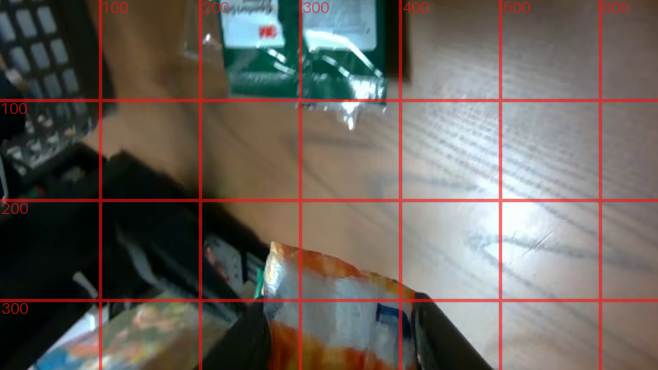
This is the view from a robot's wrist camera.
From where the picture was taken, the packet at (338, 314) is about 84 mm away.
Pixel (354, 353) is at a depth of 81 mm.
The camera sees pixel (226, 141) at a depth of 447 mm.
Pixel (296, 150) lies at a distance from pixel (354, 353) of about 312 mm.
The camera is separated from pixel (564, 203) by 251 mm.
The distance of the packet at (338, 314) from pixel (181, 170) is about 503 mm.
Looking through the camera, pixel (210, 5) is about 345 mm away.
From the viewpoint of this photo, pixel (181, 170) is 543 mm away.
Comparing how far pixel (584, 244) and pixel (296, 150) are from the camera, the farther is pixel (296, 150).
